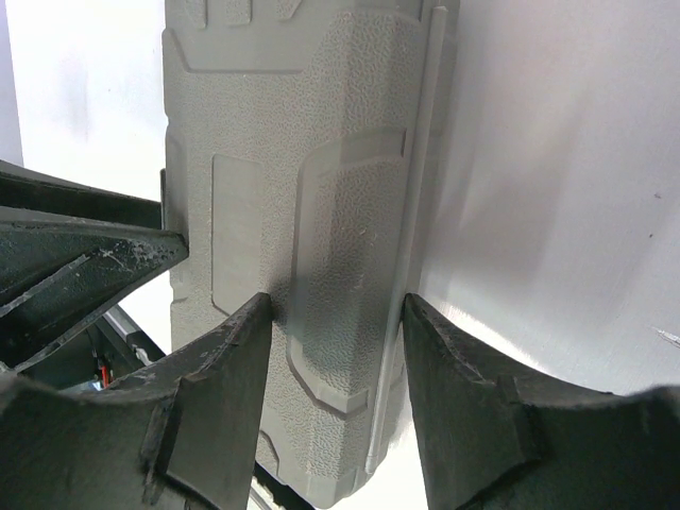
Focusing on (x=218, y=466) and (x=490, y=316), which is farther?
(x=490, y=316)

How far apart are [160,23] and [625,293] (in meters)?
0.28

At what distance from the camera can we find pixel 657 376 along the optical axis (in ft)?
0.38

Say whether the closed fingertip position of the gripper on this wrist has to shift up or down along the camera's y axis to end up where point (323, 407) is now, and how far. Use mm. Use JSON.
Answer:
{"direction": "down", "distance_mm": 37}

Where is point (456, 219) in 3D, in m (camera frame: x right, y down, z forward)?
(0.041, -0.013, 0.149)

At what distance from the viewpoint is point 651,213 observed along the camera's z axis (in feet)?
0.37

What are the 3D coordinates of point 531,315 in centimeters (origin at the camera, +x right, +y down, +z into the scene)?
(6.3, 2.0, 13.8)

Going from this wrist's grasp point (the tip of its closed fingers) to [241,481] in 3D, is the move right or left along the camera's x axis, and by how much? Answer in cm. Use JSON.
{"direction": "left", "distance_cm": 2.2}

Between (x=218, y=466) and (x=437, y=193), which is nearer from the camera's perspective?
(x=218, y=466)

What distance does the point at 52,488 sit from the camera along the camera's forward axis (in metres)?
0.04

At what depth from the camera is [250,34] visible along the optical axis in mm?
136

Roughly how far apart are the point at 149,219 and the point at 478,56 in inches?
6.40

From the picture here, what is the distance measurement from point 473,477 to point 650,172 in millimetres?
94

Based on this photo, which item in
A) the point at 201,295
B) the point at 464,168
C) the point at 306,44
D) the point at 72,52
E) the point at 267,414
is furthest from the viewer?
the point at 72,52

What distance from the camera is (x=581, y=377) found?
130mm

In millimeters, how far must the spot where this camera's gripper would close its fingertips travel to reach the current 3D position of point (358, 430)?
48

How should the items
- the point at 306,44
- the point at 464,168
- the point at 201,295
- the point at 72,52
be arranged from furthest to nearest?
the point at 72,52, the point at 201,295, the point at 464,168, the point at 306,44

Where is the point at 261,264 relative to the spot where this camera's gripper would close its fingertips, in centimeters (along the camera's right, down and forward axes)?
(-2.8, -1.3, 0.4)

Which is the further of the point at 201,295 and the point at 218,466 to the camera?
the point at 201,295

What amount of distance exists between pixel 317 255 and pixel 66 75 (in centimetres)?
38.2

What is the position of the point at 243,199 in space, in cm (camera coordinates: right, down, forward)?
(-3.7, -2.1, 15.4)

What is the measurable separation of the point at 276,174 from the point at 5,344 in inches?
4.80

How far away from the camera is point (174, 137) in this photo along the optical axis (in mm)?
179

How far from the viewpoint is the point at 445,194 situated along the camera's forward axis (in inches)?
5.93

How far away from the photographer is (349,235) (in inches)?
4.95

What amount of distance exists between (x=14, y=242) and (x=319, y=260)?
0.367ft

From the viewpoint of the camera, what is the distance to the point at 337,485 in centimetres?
15.4
